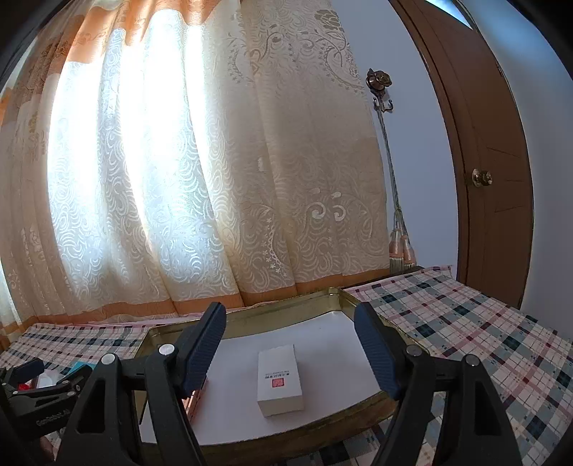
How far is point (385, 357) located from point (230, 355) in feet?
0.779

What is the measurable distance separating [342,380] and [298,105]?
39.9cm

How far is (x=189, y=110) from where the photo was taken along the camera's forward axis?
31.0 centimetres

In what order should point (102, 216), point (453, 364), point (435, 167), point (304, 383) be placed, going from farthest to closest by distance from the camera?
point (435, 167), point (102, 216), point (304, 383), point (453, 364)

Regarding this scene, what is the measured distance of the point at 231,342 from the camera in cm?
28.1

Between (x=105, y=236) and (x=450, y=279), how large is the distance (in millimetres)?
712

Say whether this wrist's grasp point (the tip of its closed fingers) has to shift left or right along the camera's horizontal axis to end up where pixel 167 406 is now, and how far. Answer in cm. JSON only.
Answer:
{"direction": "left", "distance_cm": 3.6}

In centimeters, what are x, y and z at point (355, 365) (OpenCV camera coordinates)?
(7.2, 12.8, 20.7)

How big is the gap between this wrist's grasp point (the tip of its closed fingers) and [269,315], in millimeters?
187

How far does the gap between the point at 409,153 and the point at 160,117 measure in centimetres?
54.8

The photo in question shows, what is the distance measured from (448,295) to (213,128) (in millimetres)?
507

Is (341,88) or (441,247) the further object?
(441,247)

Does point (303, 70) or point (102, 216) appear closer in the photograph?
point (303, 70)

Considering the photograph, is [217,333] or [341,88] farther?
[341,88]

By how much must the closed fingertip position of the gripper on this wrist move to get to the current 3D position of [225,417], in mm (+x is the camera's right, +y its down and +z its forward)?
(-62, 126, 28)

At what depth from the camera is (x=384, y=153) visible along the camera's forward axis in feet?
1.434

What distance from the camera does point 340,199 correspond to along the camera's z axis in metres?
0.379

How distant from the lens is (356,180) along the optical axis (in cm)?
37.5

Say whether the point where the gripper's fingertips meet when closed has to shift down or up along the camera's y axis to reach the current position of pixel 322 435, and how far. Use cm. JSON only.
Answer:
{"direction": "down", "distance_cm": 11.0}

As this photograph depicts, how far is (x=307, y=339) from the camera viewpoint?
0.896ft

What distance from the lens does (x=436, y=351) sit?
19.6 centimetres

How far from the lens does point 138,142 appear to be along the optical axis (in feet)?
0.964

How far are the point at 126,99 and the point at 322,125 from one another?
39.1 centimetres

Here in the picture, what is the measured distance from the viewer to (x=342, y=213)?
0.386m

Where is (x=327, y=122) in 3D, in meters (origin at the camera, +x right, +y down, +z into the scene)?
(0.066, -0.217, 0.336)

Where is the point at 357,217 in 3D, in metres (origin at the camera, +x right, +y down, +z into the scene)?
(0.128, -0.056, 0.394)

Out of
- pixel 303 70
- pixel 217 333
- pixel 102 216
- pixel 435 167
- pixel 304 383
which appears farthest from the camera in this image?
pixel 435 167
